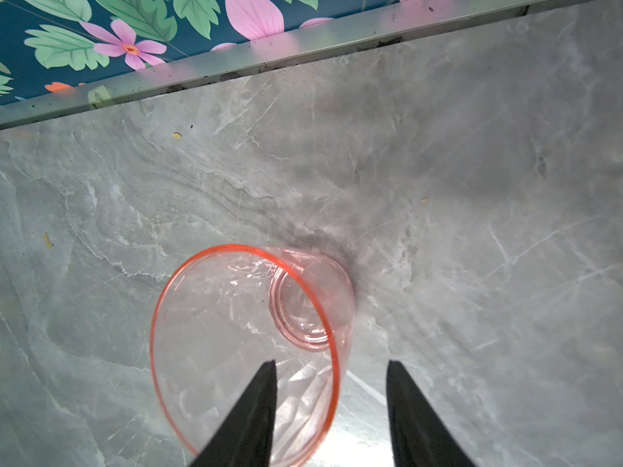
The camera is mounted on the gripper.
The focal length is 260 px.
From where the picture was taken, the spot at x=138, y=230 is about 10 inches away.
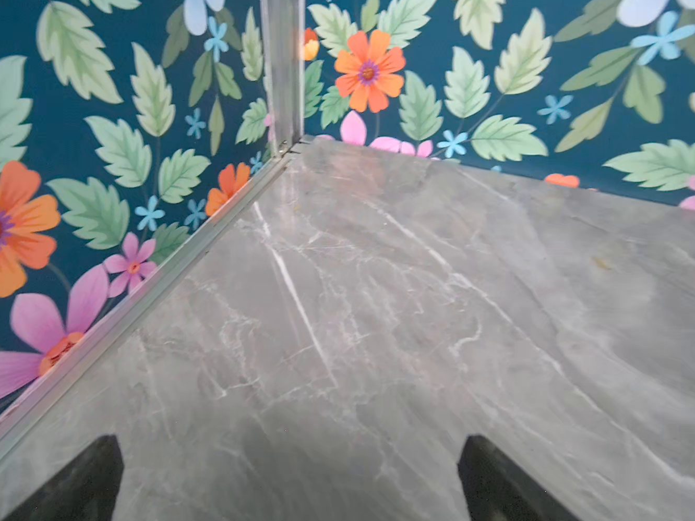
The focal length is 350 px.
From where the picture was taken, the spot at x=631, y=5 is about 14 inches away.
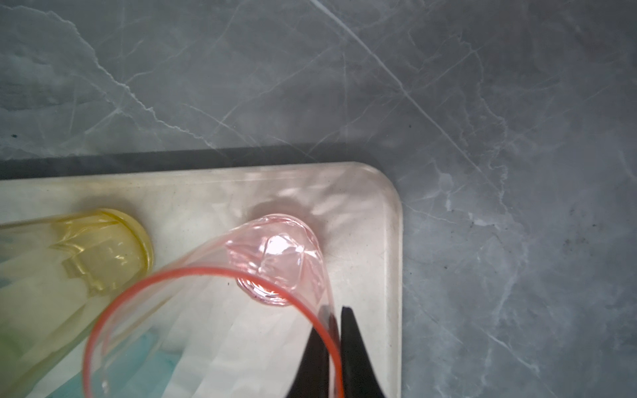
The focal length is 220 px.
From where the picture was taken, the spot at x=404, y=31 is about 6 inches away.
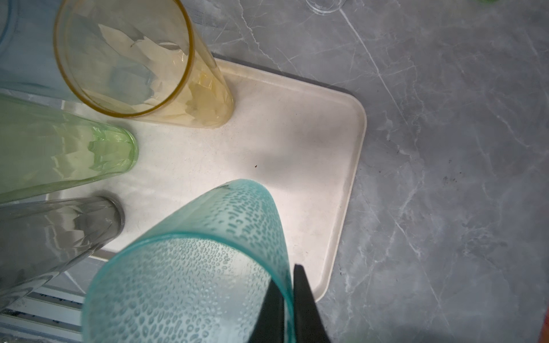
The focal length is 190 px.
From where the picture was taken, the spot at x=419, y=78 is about 10 inches away.
